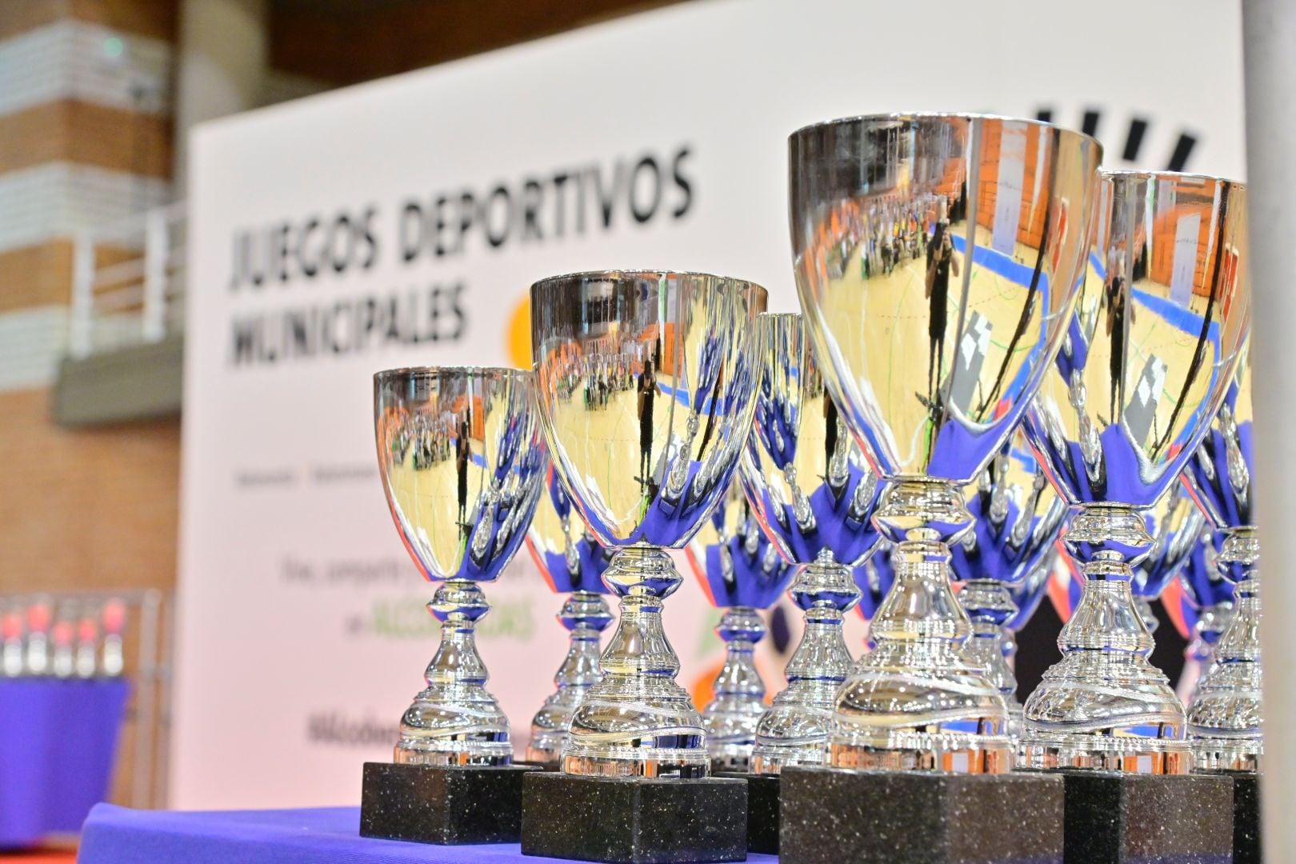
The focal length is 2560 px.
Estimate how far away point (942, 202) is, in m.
1.139
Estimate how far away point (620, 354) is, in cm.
128.5
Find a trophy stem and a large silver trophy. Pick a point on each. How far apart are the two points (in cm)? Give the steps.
Trophy stem: at (921, 654), depth ≈ 115.4 cm
Large silver trophy: at (934, 374), depth ≈ 114.8 cm
Difference in the image plane ≈ 12.7 cm
Depth difference = 115.4 - 114.8 = 0.6 cm
Distance = sqrt(difference in the image plane^2 + depth difference^2) = sqrt(12.7^2 + 0.6^2) = 12.7 cm
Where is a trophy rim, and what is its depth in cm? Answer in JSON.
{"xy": [938, 117], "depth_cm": 113.9}
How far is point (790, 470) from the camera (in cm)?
139.5
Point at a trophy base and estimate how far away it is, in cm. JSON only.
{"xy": [442, 803], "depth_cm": 139.8}
